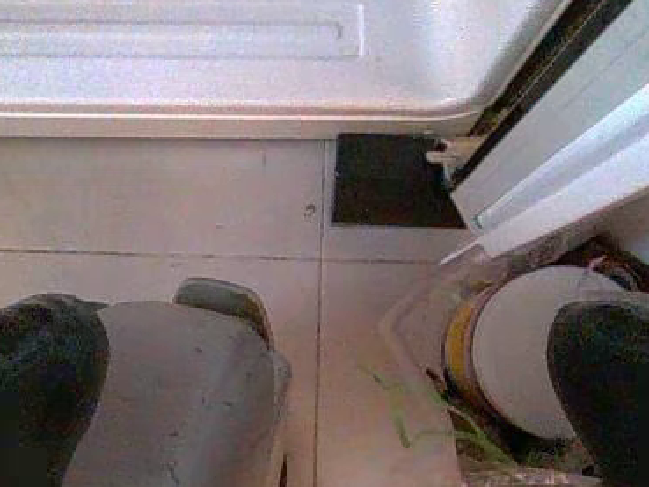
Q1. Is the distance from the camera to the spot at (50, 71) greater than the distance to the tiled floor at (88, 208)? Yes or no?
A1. No

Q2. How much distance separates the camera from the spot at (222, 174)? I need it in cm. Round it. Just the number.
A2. 56

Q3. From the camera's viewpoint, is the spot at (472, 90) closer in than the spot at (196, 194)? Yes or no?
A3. Yes

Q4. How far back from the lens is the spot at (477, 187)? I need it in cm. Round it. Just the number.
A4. 46

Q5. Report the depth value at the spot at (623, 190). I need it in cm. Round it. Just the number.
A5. 25

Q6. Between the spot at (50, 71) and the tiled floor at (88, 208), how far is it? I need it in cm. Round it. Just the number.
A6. 12

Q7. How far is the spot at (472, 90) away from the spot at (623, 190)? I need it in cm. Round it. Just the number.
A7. 22

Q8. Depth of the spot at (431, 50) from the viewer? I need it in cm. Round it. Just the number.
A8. 45

